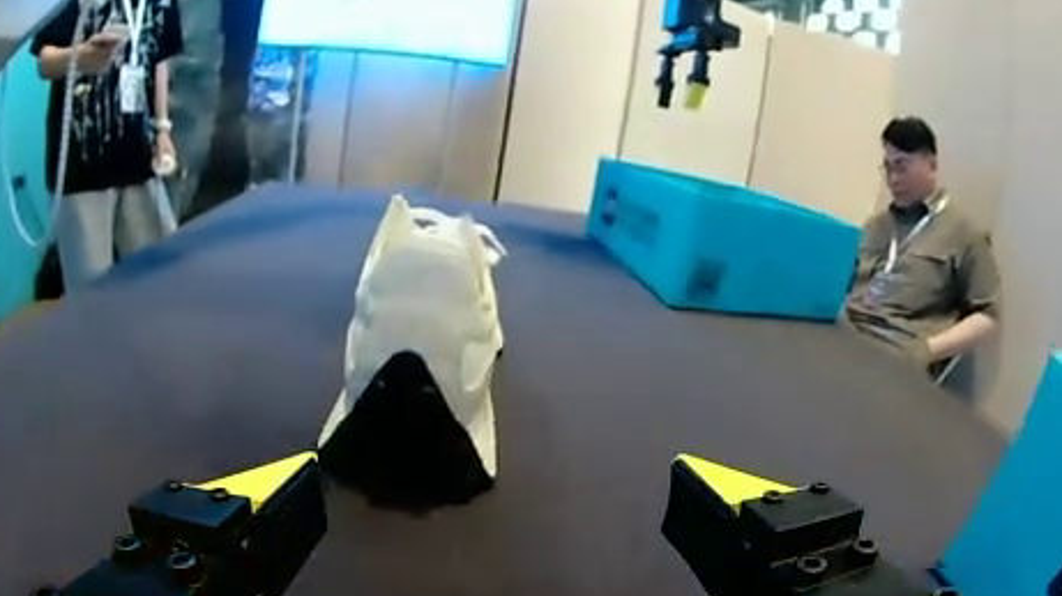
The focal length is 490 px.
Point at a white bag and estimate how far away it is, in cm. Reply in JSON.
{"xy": [415, 346], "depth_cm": 19.4}
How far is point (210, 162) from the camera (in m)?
2.042
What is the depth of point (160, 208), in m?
1.178
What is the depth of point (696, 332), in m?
0.474
